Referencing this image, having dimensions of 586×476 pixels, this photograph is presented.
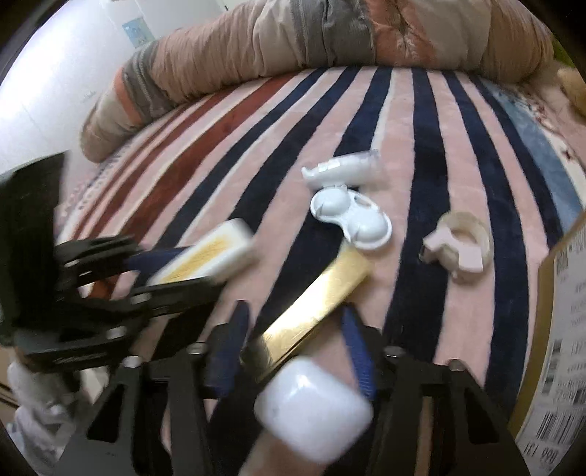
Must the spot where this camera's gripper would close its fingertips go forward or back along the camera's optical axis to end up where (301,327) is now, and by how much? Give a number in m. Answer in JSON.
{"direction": "back", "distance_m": 0.022}

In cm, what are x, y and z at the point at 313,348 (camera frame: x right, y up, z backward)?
(1.1, -5.2, -11.2)

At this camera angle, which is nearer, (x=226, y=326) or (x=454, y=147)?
(x=226, y=326)

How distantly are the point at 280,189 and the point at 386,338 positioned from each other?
0.139 m

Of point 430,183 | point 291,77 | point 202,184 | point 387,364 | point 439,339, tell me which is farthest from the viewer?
point 291,77

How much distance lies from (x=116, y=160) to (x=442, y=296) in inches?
31.09

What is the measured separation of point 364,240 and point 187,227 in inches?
6.12

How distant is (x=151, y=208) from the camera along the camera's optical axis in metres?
0.239

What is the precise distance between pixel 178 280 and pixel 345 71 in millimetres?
465

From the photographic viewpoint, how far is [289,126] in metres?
0.245

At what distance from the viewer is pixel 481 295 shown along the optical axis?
95 mm

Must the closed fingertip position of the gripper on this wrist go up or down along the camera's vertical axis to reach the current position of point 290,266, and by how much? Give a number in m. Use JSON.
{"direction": "up", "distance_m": 0.026}

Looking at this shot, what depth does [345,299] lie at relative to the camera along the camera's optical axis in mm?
122

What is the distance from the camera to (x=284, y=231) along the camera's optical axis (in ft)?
0.523

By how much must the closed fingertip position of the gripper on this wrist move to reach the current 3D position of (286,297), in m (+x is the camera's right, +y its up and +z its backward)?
(-0.005, 0.008, -0.003)

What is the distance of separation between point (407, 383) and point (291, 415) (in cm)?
5.4

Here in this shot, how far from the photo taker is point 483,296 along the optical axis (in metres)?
0.094

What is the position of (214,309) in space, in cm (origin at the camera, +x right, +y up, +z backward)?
(-5.2, -4.0, -14.1)

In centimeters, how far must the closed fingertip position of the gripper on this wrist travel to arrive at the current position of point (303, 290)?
1.4

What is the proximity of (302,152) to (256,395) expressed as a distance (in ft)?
0.665

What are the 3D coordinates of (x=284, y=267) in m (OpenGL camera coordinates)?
(-0.005, -0.011, -0.144)

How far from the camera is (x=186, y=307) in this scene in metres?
0.130

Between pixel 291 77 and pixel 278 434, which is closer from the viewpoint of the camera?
pixel 278 434

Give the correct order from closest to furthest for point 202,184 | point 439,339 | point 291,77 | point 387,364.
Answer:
point 387,364
point 439,339
point 202,184
point 291,77

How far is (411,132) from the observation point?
18.3 cm

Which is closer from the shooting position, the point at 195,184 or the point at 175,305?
the point at 175,305

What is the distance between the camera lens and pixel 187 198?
8.71 inches
